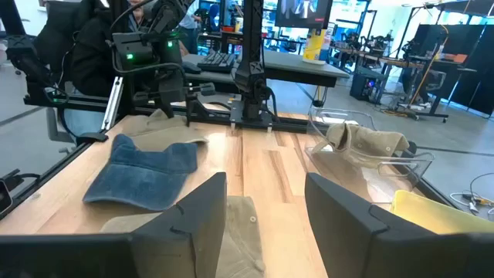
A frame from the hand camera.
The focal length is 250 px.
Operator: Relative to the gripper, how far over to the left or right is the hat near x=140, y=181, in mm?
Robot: left: 183 millimeters
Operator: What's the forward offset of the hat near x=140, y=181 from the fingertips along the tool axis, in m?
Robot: 0.260 meters
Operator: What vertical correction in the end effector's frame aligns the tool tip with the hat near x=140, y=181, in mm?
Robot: down: 149 millimeters
